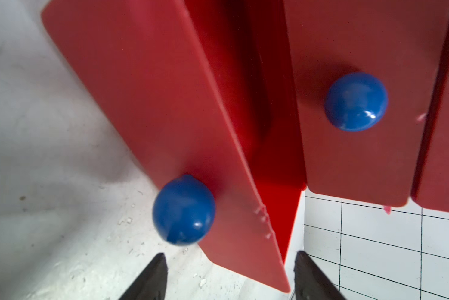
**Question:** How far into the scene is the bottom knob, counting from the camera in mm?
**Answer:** Approximately 90 millimeters.

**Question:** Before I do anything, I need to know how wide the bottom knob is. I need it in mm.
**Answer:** Around 29 millimeters, I'd say.

